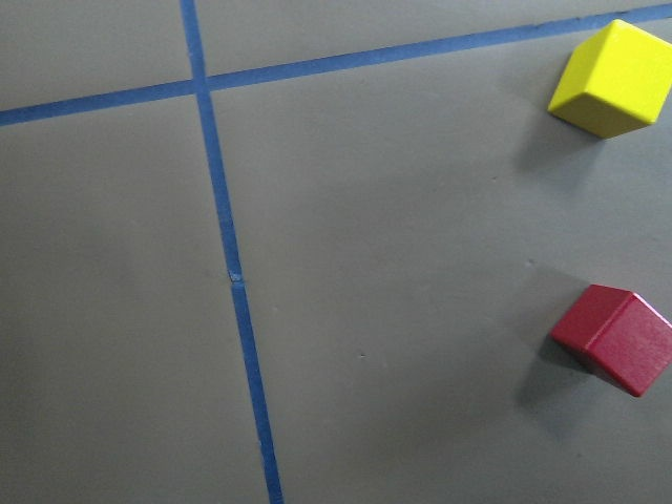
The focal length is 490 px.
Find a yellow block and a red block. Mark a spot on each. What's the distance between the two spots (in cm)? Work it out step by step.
Yellow block: at (612, 89), depth ≈ 29.3 cm
Red block: at (612, 330), depth ≈ 30.2 cm
Offset in the image plane ≈ 14.6 cm
Depth offset = 30.2 - 29.3 = 0.9 cm
Straight-line distance = sqrt(offset in the image plane^2 + depth offset^2) = sqrt(14.6^2 + 0.9^2) = 14.6 cm
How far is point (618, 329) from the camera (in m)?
0.302
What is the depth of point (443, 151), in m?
0.340
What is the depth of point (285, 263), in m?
0.339
